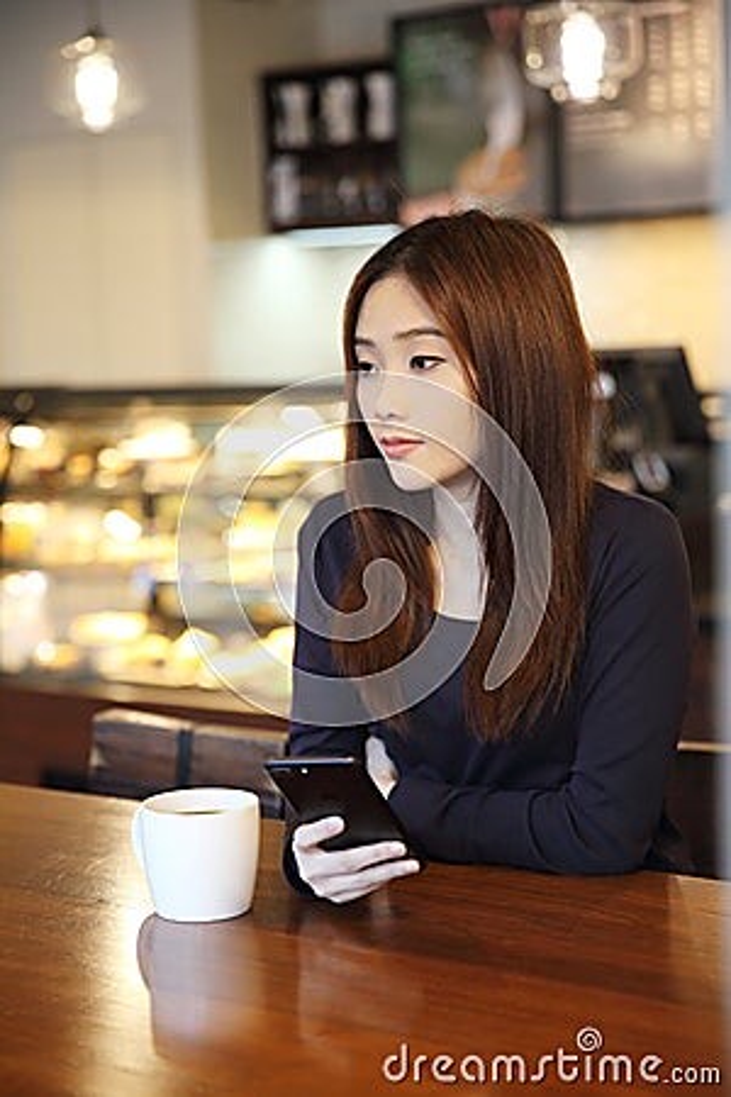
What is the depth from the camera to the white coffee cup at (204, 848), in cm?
151.2
